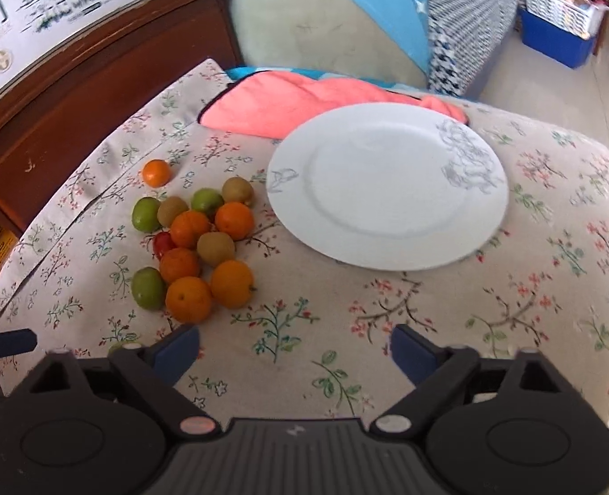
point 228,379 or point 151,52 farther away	point 151,52
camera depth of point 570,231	21.9 centimeters
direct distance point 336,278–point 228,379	10.0 centimeters
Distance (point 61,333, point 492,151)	42.8 centimeters
